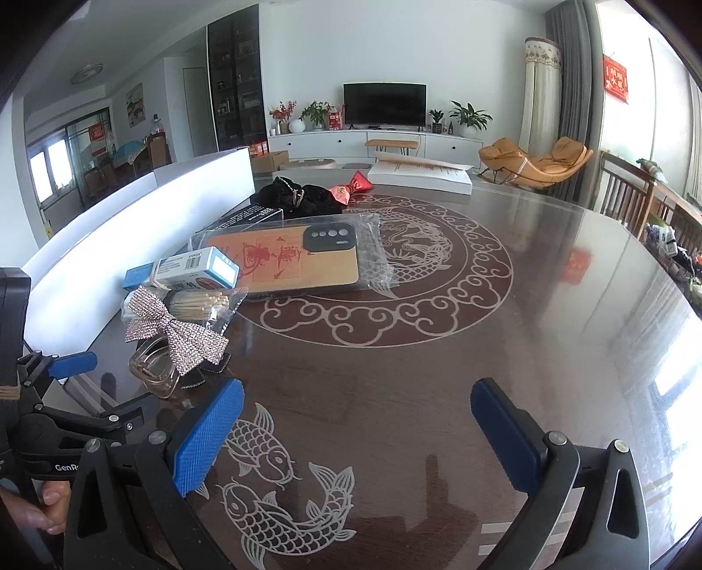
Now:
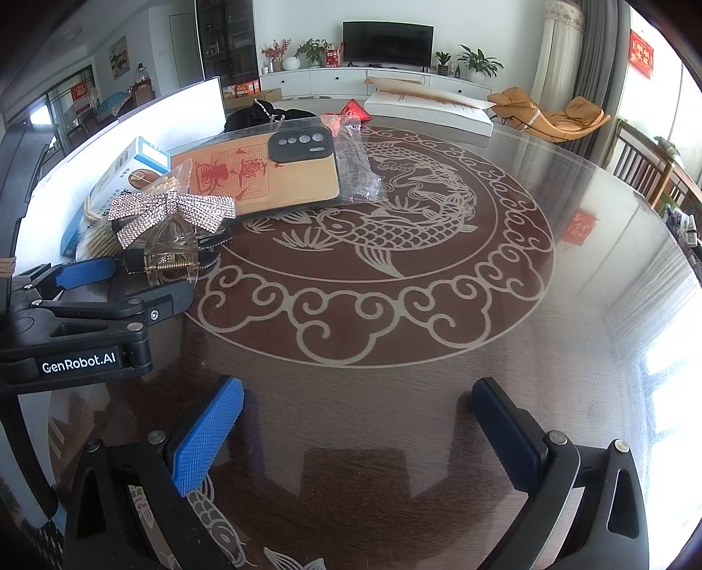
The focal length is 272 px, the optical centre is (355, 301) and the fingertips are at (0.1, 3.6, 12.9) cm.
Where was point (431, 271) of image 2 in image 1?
[417, 294]
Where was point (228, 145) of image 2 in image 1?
[271, 233]
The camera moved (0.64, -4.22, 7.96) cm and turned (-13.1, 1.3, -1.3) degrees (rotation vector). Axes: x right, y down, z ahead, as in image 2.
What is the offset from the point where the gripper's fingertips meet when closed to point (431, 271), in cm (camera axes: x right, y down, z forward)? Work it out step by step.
Same point in image 1: (417, 294)
Lens distortion: small
With the camera's turn undone = (417, 294) rotated by (13.1, -1.3, 1.3) degrees = (413, 232)
Shift in y = 232 - 271 = -39 px
Pixels from centre = 232 - 301 = -69 px
Depth = (focal length * move down - pixels from centre * move ahead) / shift = (272 * (-4.22) - (-69) * 7.96) / (-39) = (-1147.84 - (-549.24)) / (-39) = -598.6 / (-39) = 15.3 cm
Right of the camera = (x - centre x) * depth / focal length = (431 - 355) * 15.3 / 272 = 4.3 cm
Down from the camera = (y - centre y) * depth / focal length = (271 - 301) * 15.3 / 272 = -1.7 cm
Offset = (right, down, depth) - fingertips = (4.3, -1.7, 15.3) - (0.1, 3.6, 12.9) = (4.2, -5.3, 2.4) cm
Between the fingers? no
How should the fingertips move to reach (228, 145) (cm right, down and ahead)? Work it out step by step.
Same point in image 1: (271, 233)
Lens distortion: too large to triangulate
Depth ~ 18.1 cm
Right of the camera ~ -10.6 cm
Down from the camera ~ -13.0 cm
Offset = (right, down, depth) - fingertips = (-10.6, -13.0, 18.1) - (0.1, 3.6, 12.9) = (-10.7, -16.6, 5.2) cm
Between the fingers? no
